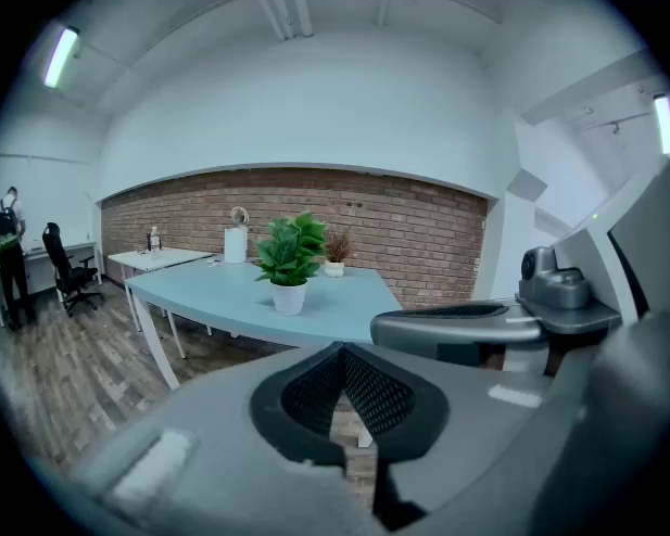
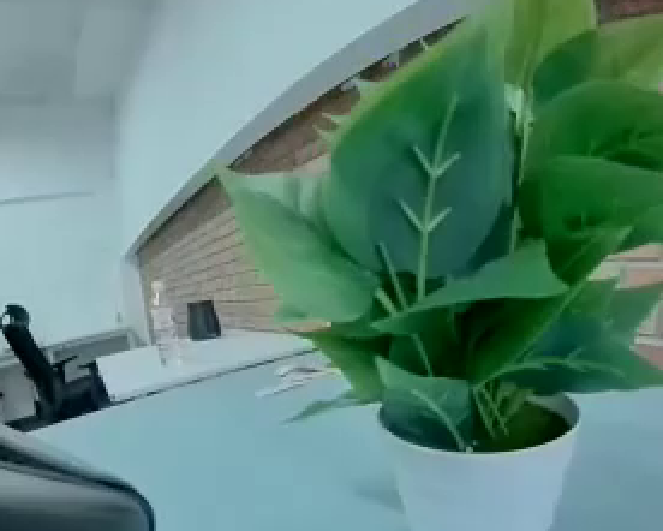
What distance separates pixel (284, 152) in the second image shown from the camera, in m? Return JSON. {"estimate_m": 1.202}
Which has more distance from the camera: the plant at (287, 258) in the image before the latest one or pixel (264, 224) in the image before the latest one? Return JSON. {"estimate": "pixel (264, 224) in the image before the latest one"}
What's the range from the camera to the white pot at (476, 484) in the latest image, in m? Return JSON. {"estimate_m": 0.121}
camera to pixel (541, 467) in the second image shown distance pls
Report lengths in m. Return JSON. {"estimate_m": 0.117}
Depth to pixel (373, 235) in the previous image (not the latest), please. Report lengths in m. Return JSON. {"estimate_m": 1.076}
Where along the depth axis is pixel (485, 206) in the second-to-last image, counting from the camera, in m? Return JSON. {"estimate_m": 0.964}
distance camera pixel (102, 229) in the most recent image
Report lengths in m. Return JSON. {"estimate_m": 3.355}
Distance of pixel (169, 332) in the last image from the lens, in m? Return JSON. {"estimate_m": 0.941}
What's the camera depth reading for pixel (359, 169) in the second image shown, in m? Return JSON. {"estimate_m": 0.115}
